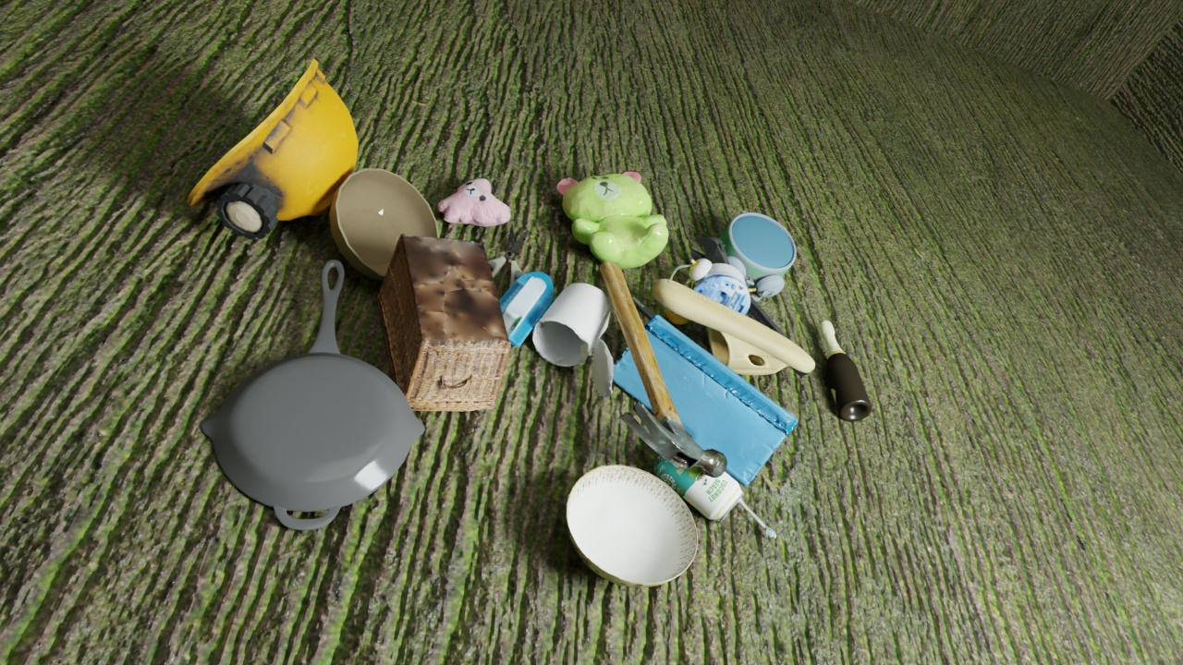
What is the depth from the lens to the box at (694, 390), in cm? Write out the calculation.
Opposite edges: (625, 349), (767, 460)
Actual span across the line of sight ≈ 23.6 cm
Span in pixels = √((767 - 625)² + (460 - 349)²) = 180 px
Focal length ≈ 850 px
Depth = focal length · actual span / span in pixels = 850 · 23.6 / 180 = 111.4 cm
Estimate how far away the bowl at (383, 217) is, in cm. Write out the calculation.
Opposite edges: (338, 187), (391, 258)
Actual span across the line of sight ≈ 11.4 cm
Span in pixels = √((391 - 338)² + (258 - 187)²) = 89 px
Depth = focal length · actual span / span in pixels = 850 · 11.4 / 89 = 108.9 cm
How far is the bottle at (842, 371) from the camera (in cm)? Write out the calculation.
Opposite edges: (826, 320), (858, 420)
Actual span across the line of sight ≈ 15.8 cm
Span in pixels = √((858 - 826)² + (420 - 320)²) = 105 px
Depth = focal length · actual span / span in pixels = 850 · 15.8 / 105 = 127.9 cm
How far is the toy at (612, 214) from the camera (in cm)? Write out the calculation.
Opposite edges: (567, 217), (664, 218)
Actual span across the line of sight ≈ 14.8 cm
Span in pixels = √((664 - 567)² + (218 - 217)²) = 97 px
Depth = focal length · actual span / span in pixels = 850 · 14.8 / 97 = 129.7 cm
